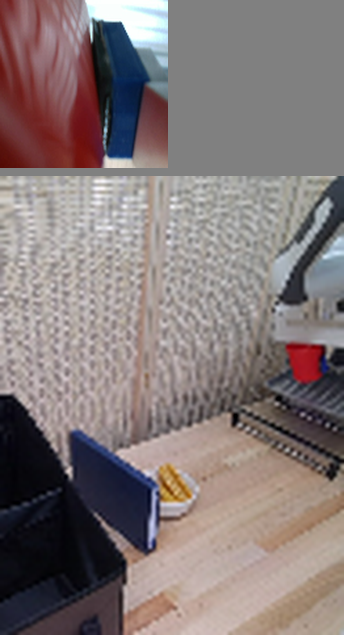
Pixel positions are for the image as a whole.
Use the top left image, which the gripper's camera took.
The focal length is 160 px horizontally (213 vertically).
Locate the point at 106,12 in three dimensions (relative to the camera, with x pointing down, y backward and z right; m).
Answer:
(-0.074, -0.226, 0.032)

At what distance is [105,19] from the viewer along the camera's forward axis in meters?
0.230

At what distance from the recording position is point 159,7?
0.780ft

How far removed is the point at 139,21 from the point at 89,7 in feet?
0.251

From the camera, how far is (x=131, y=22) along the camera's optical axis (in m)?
0.237

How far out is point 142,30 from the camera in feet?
0.797

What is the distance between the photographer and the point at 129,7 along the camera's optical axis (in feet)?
0.755

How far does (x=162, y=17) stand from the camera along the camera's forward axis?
0.795 feet

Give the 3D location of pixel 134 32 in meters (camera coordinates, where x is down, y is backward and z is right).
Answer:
(-0.057, -0.242, 0.074)

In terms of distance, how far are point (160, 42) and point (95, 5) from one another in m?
0.111

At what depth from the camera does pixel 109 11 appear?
0.743 ft

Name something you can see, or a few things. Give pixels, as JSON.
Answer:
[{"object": "red cup", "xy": [46, 86]}]

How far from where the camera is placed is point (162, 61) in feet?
0.845
